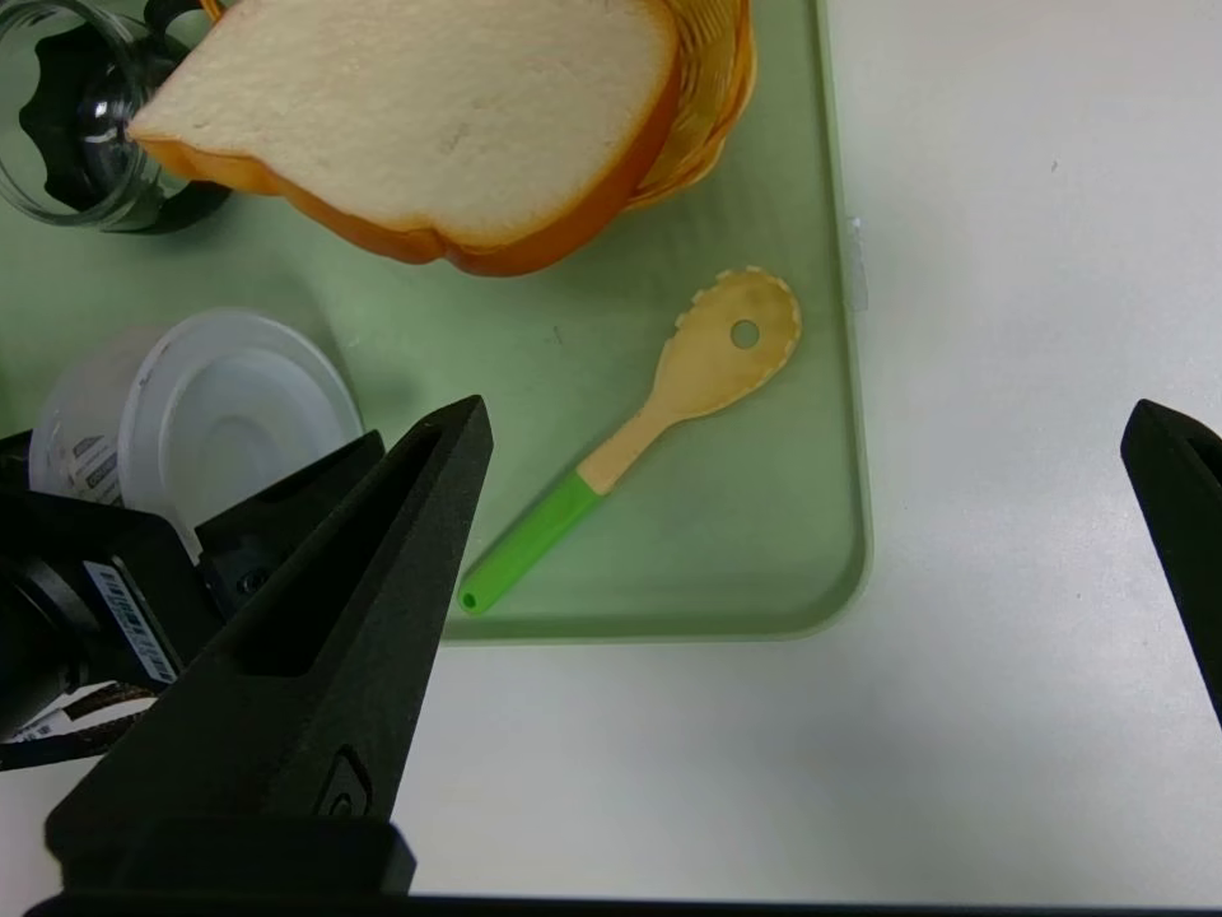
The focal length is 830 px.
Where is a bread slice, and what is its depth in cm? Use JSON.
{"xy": [451, 122], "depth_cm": 22.2}
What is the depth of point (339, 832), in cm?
5.7
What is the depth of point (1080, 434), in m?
0.267
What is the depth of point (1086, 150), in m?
0.255
